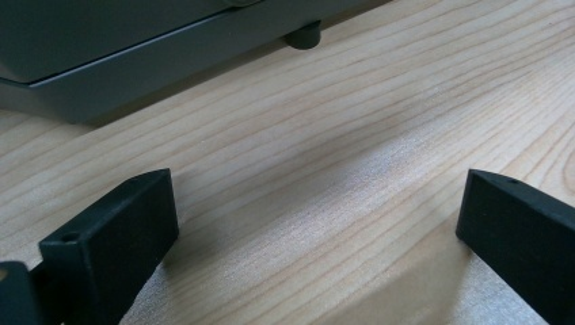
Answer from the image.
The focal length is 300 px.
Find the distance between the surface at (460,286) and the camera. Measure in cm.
I'd estimate 10.5 cm.
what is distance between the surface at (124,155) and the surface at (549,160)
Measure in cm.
It's about 19.1 cm.
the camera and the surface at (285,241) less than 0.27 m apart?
Yep
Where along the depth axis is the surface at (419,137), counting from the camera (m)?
0.136 m, roughly.
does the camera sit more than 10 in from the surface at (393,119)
Nope
